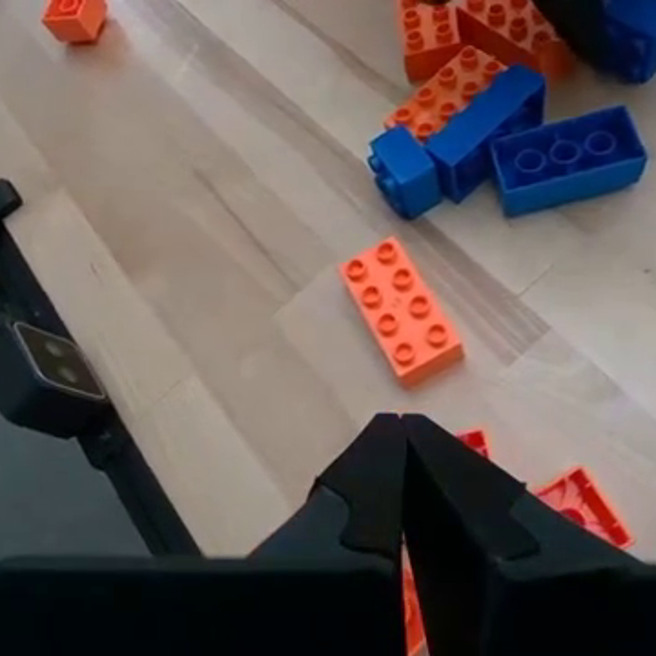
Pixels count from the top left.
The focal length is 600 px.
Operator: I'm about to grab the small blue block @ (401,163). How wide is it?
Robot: 1.1 in.
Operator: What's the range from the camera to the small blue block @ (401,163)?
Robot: 11.0 in.
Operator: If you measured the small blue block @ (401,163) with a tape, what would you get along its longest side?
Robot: 1.7 in.
